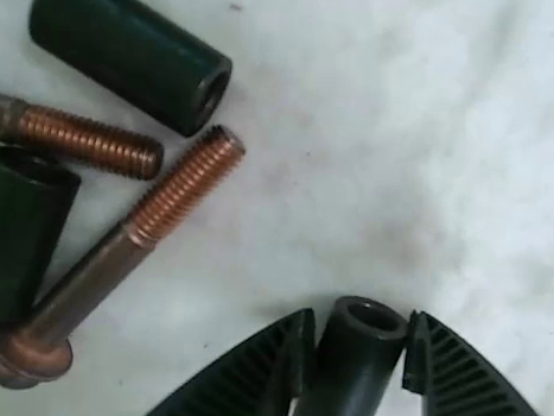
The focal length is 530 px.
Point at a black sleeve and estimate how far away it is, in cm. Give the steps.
Location: (346, 389)
Edges: (314, 368), (382, 395)
Size in pixels = √((382 − 314)² + (395 − 368)²) = 73 px
Actual size ≈ 1.7 cm
Distance = focal length × actual size / size in pixels = 530 × 1.7 / 73 = 12.3 cm
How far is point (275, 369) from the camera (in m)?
0.11
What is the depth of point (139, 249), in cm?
12.5
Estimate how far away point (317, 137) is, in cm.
12.6
